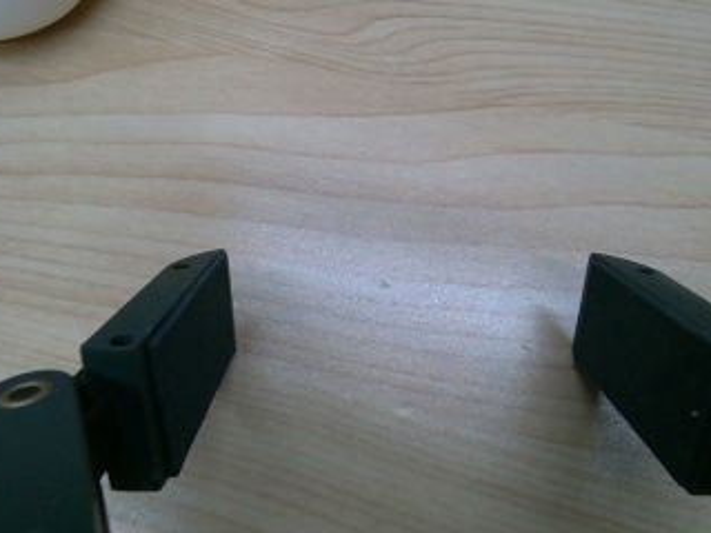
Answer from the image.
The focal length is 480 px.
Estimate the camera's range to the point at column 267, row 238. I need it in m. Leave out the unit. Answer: 0.116
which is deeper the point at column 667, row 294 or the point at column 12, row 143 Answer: point at column 12, row 143
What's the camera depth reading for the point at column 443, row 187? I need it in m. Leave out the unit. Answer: 0.122
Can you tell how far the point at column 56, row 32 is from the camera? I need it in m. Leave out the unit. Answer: 0.145
